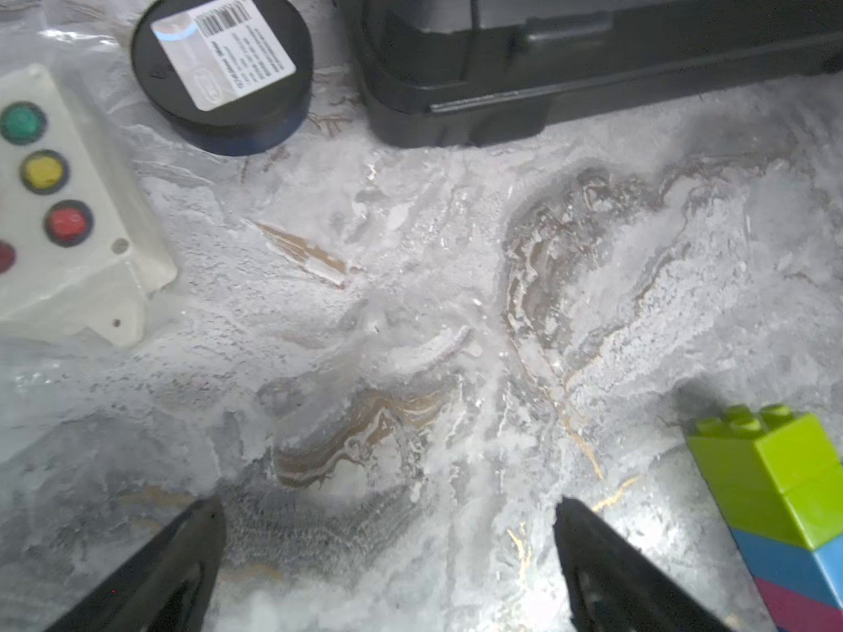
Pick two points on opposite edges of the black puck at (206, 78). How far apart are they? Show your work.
True size ≈ 7.8 cm
Edge pixels: (137, 78), (311, 78)
Size in pixels = 311 − 137 = 174 px
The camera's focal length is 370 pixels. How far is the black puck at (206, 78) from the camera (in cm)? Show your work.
Depth = focal length × true size / size in pixels = 370 × 7.8 / 174 = 16.6 cm
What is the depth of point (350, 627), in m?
0.14
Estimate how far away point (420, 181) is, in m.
0.19
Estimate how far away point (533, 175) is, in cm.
20.0
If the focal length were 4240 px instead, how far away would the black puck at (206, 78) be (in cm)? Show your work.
Depth = focal length × true size / size in pixels = 4240 × 7.8 / 174 = 190.1 cm
